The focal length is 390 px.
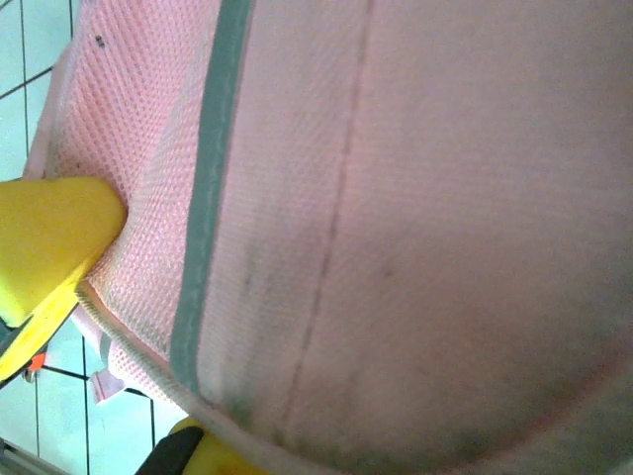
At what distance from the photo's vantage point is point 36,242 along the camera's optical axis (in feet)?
0.30

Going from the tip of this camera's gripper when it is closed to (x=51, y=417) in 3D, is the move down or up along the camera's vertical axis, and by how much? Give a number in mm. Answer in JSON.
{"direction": "down", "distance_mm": 144}

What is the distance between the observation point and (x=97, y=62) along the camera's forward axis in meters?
0.11

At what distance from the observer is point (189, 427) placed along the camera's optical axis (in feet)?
0.21

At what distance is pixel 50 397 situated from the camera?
39.4cm

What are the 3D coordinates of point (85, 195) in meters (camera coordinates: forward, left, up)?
(0.105, 0.062, 0.012)

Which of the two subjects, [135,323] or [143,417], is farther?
[143,417]

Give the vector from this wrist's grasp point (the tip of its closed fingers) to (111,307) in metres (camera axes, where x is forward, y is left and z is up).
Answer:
(0.015, 0.059, 0.016)

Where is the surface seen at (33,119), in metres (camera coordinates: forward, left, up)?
(0.405, 0.297, 0.128)

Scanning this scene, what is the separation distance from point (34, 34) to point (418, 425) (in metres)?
0.52

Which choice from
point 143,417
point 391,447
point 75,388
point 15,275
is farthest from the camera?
point 75,388

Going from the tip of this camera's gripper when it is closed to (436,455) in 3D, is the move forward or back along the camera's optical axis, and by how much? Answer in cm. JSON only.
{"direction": "back", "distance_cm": 3.4}

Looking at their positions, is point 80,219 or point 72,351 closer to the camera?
point 80,219

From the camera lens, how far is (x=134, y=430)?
1.048 feet

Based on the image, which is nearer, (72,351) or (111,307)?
(111,307)

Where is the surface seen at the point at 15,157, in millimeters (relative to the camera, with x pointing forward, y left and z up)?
(429, 334, 93)

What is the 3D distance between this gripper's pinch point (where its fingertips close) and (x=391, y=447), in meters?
0.04

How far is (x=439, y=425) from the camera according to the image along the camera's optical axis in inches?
2.52

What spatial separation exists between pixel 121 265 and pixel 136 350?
24 millimetres

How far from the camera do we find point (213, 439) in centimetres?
6.0

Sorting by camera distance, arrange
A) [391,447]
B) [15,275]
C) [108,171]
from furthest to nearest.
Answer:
[108,171]
[15,275]
[391,447]

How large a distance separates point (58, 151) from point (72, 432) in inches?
14.54

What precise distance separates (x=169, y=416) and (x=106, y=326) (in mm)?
225

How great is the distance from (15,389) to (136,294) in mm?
470

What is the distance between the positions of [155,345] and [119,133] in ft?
0.20

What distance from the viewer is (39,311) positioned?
9.4 centimetres

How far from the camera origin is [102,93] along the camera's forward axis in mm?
113
